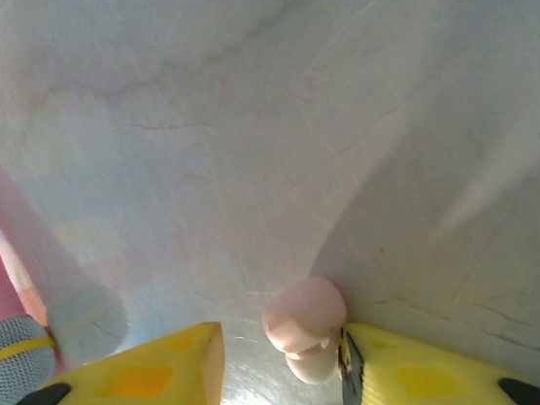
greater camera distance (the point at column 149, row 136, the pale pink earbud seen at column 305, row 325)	The point at column 149, row 136
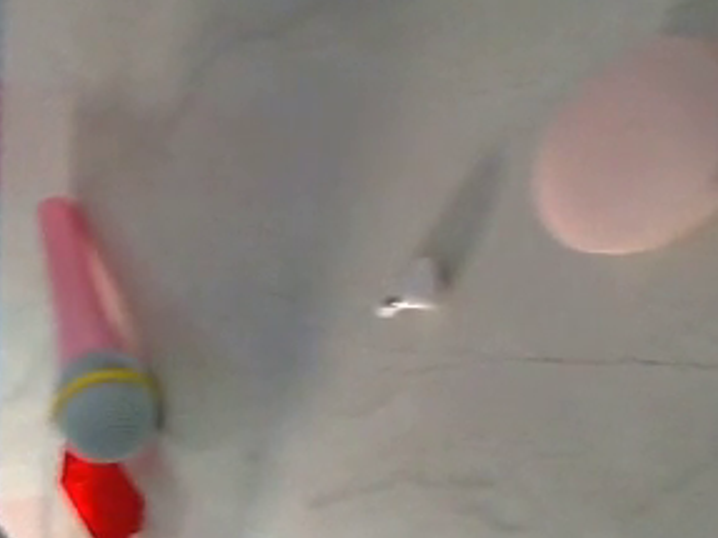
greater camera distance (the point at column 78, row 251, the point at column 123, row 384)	The point at column 78, row 251
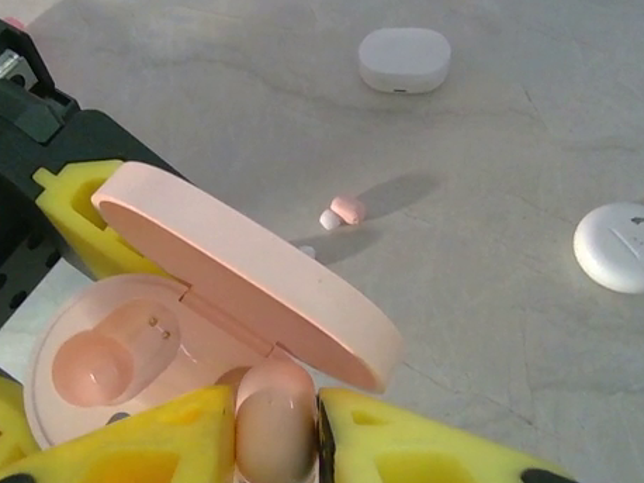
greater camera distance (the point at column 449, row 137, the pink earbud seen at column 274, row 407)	The point at column 449, row 137
